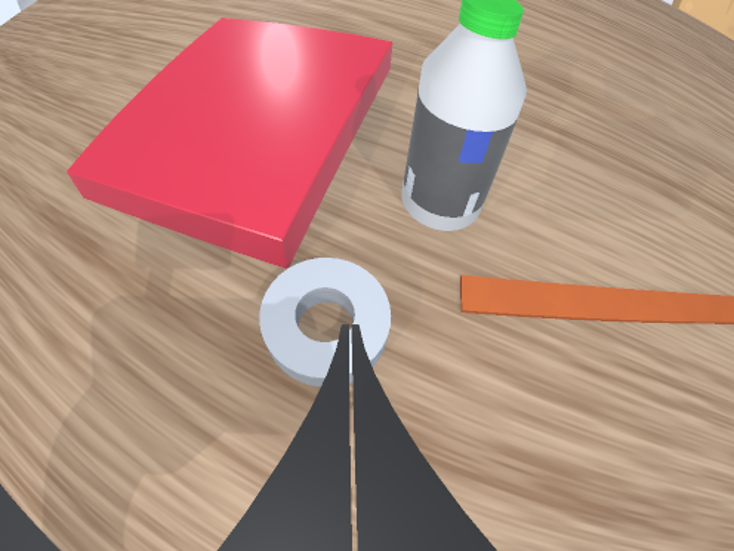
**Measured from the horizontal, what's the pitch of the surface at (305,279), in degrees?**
0

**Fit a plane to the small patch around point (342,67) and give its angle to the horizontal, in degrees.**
0

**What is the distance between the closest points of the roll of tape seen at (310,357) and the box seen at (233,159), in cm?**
1.0

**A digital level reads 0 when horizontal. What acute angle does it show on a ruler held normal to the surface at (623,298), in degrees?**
90

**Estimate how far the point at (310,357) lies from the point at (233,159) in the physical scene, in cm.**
13.9

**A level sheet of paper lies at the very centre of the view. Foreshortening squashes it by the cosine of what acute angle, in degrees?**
29

